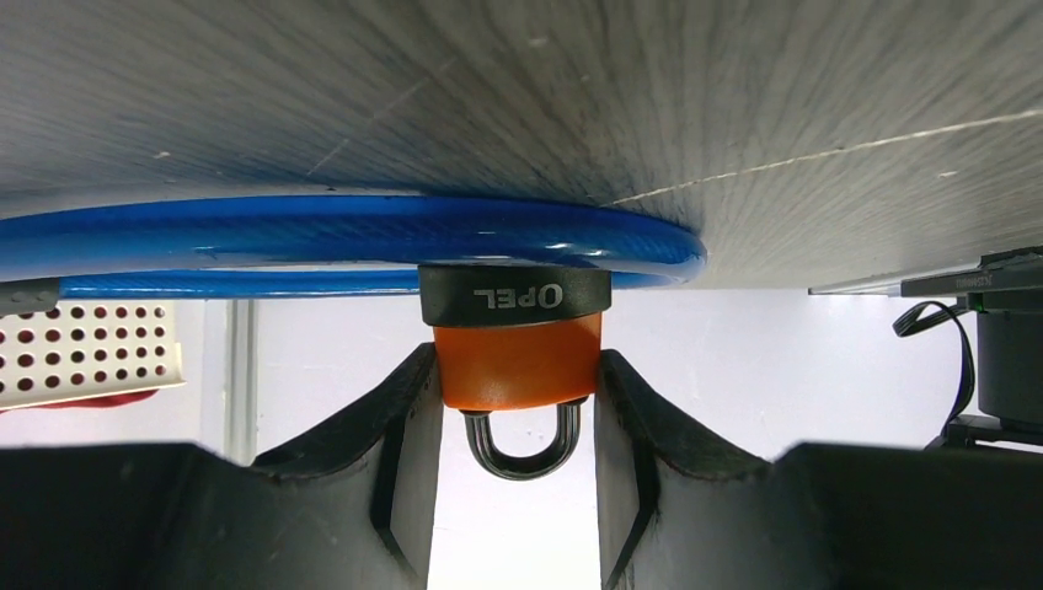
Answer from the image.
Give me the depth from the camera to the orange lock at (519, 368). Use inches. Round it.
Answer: 5 in
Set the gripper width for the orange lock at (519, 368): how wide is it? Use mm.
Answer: 19 mm
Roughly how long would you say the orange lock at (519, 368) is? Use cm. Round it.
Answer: 4 cm
